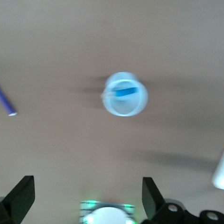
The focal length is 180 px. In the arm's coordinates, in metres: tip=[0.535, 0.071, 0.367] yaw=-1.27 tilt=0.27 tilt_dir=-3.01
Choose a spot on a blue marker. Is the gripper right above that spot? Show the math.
Blue marker: pixel (125, 92)
Going straight down, the gripper lands at: (102, 85)
Offset right in the image ≈ 0.058 m
Offset up in the image ≈ -0.011 m
Image right, in the arm's axes = (cos(yaw), sin(yaw)) = (cos(-1.27), sin(-1.27)) = (0.296, -0.955)
Image up, in the arm's axes = (-sin(yaw), cos(yaw)) = (0.955, 0.296)
Move = offset right × image right + offset up × image up = 0.058 × (0.296, -0.955) + (-0.011) × (0.955, 0.296) = (0.007, -0.059) m
Goal = tip + move = (0.535, 0.071) + (0.007, -0.059) = (0.542, 0.012) m
Length of the move = √(0.007² + (-0.059)²) = 0.059 m
Lined up (within 0.02 m)? 0.059 ≥ 0.02, so no
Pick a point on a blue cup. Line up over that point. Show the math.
Blue cup: pixel (136, 107)
Going straight down, the gripper lands at: (102, 85)
Offset right in the image ≈ 0.084 m
Offset up in the image ≈ -0.034 m
Image right, in the arm's axes = (cos(yaw), sin(yaw)) = (cos(-1.27), sin(-1.27)) = (0.296, -0.955)
Image up, in the arm's axes = (-sin(yaw), cos(yaw)) = (0.955, 0.296)
Move = offset right × image right + offset up × image up = 0.084 × (0.296, -0.955) + (-0.034) × (0.955, 0.296) = (-0.008, -0.090) m
Goal = tip + move = (0.535, 0.071) + (-0.008, -0.090) = (0.527, -0.019) m
Length of the move = √((-0.008)² + (-0.090)²) = 0.090 m
Lined up already (within 0.02 m)? 0.090 ≥ 0.02, so no
